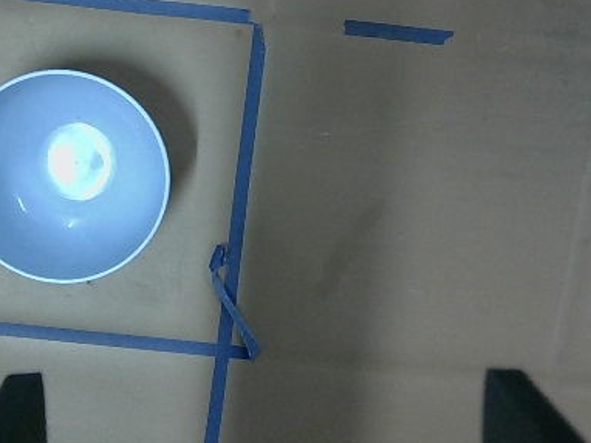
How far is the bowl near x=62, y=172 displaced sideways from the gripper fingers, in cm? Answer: For the bowl: 12 cm to the left.
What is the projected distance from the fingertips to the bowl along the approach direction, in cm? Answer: Still 33 cm.
